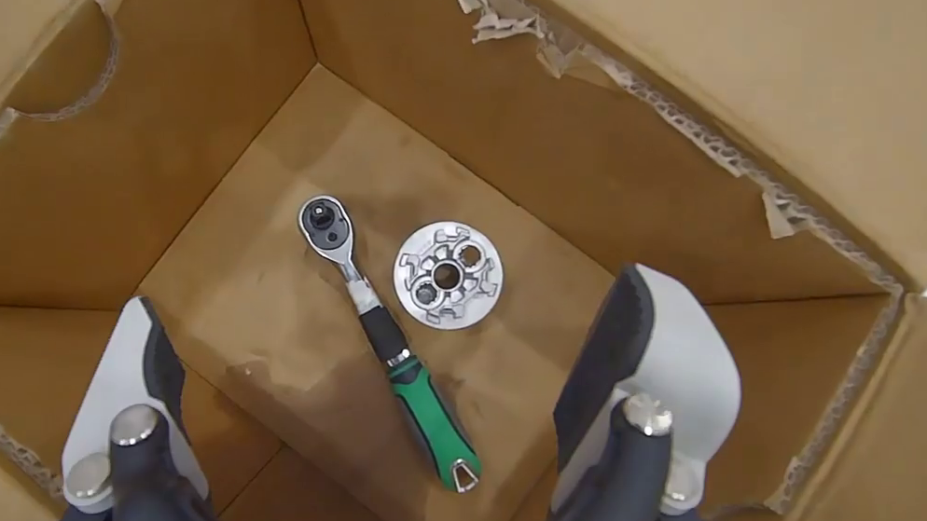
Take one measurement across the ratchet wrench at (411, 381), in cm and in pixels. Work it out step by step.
Actual span ≈ 19.7 cm
Edges: (311, 199), (470, 488)
Span in the image = √((470 − 311)² + (488 − 199)²) = 330 px
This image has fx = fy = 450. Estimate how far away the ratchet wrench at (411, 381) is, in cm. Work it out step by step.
Depth = focal length × actual span ÷ span in the image = 450 × 19.7 ÷ 330 = 26.9 cm
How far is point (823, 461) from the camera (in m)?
0.135
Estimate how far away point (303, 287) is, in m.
0.296
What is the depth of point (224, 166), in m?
0.294
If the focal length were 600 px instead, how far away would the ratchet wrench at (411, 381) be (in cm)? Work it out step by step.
Depth = focal length × actual span ÷ span in the image = 600 × 19.7 ÷ 330 = 35.8 cm
